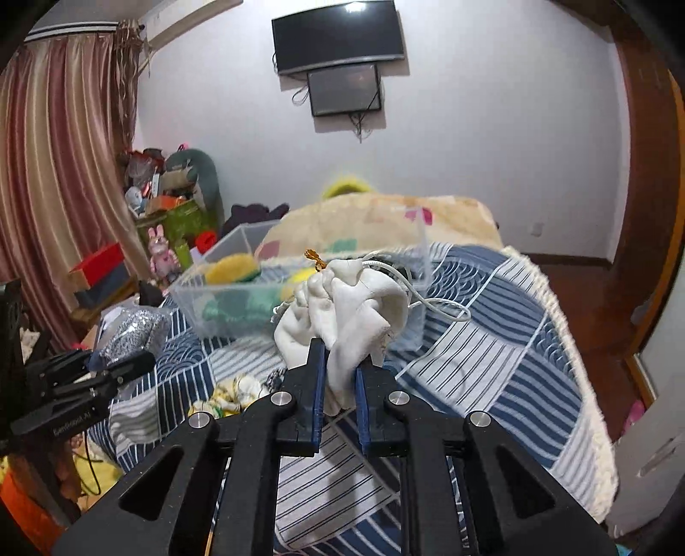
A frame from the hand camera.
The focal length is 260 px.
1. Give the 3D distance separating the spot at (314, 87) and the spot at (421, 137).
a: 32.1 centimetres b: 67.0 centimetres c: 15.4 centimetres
b
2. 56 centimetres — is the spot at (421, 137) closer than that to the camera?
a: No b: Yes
a
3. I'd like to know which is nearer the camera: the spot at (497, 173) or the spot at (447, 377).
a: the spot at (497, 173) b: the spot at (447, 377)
b
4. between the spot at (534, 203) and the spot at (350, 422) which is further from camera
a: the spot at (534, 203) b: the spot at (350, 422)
a
